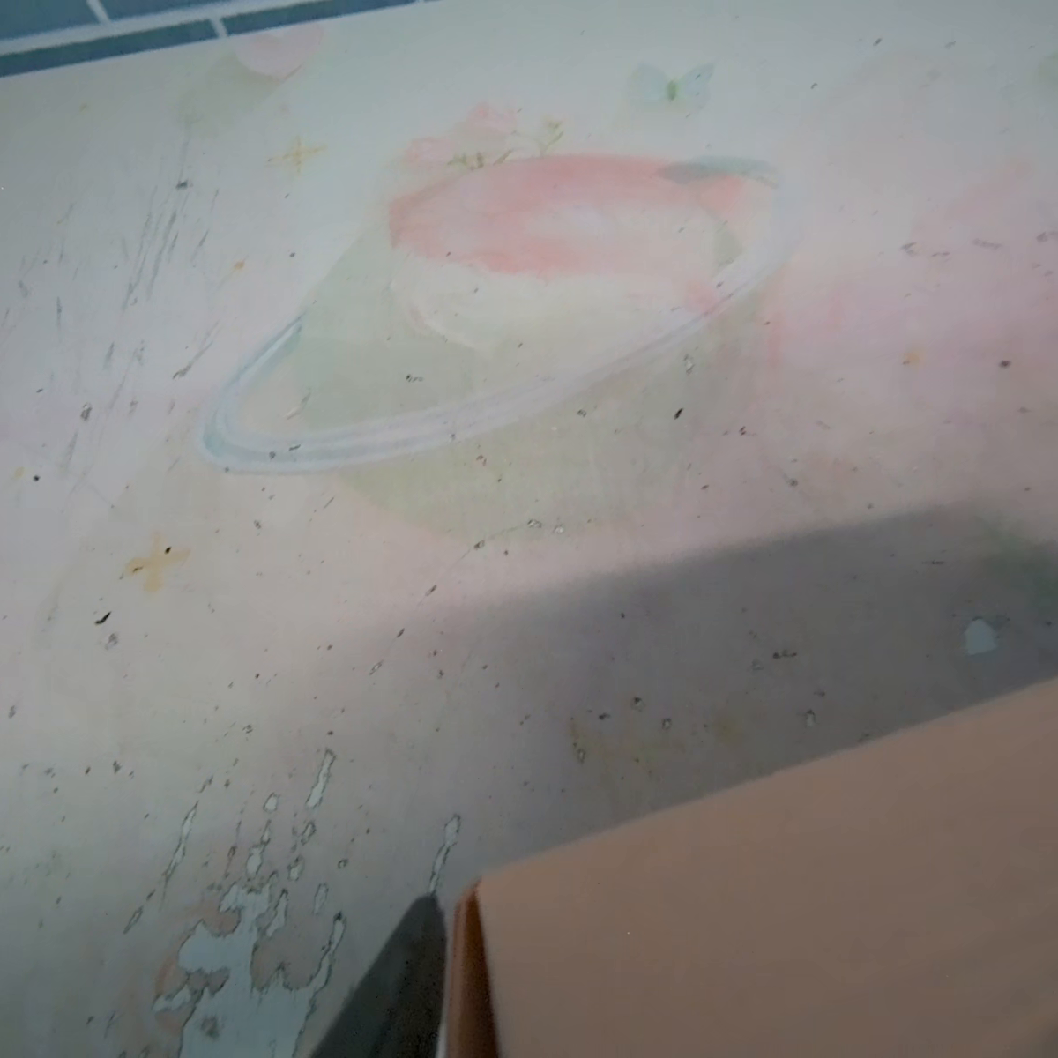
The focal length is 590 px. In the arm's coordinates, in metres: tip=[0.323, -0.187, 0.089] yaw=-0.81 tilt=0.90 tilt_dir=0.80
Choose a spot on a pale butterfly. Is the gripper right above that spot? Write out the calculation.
Pale butterfly: pixel (684, 93)
Where the gripper would land: (573, 899)
Error right in the picture: about 0.063 m
Error up in the picture: about 0.347 m
Picture right, in the arm's axes = (cos(yaw), sin(yaw)) = (cos(-0.81), sin(-0.81)) = (0.689, -0.724)
Picture up, in the arm's axes = (-sin(yaw), cos(yaw)) = (0.724, 0.689)
Move = error right * picture right + error up * picture up = 0.063 * (0.689, -0.724) + 0.347 * (0.724, 0.689) = (0.295, 0.193) m
Goal = tip + move = (0.323, -0.187) + (0.295, 0.193) = (0.618, 0.006) m
Length of the move = sqrt(0.295^2 + 0.193^2) = 0.353 m
Lined up (within 0.02 m)? 0.353 >= 0.02, so no
